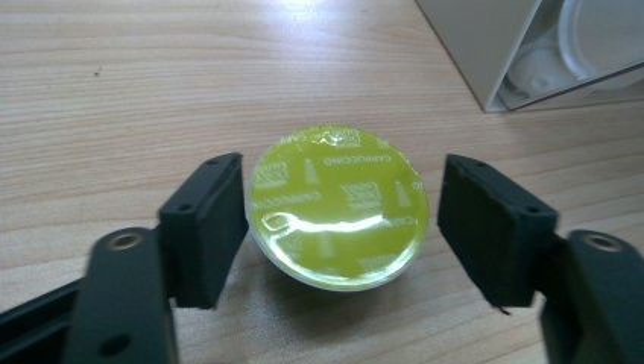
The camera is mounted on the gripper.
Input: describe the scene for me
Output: A coffee pod with a shiny green lid sits on a light wood-grain surface between two dark gripper fingers. At the top right is part of a pale box-like object with something whitish visible inside it.
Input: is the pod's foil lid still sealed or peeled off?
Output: Still sealed.
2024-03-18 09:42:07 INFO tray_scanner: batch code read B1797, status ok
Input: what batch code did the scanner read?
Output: B1797
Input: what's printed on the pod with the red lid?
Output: The lid is green, not red; it says CAPPUCCINO.
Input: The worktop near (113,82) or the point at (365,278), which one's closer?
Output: point at (365,278)
